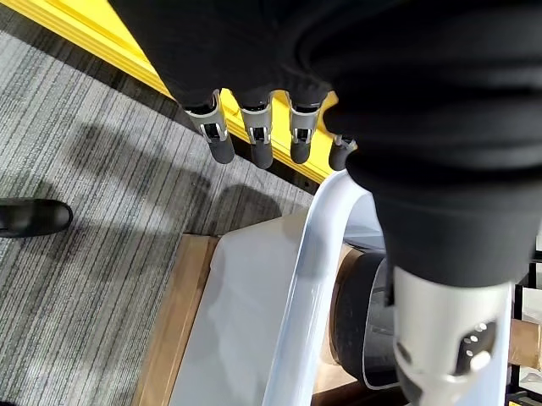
Prompt: What's the depth of the spot at pixel (40, 233) in this frame?
Response: The spot at pixel (40, 233) sits about 44.4cm away.

Prompt: How much distance separates the camera from the spot at pixel (37, 143)?
Response: Looks like 46.3cm.

Prompt: Say the depth of the spot at pixel (174, 249).
Response: 57.8cm or so.

Prompt: The spot at pixel (297, 378) nearer to the lens than the spot at pixel (384, 200)?
Response: Nope.

Prompt: Distance of the spot at pixel (253, 12) from the lens?
Response: The camera is 5.6cm from the spot at pixel (253, 12).

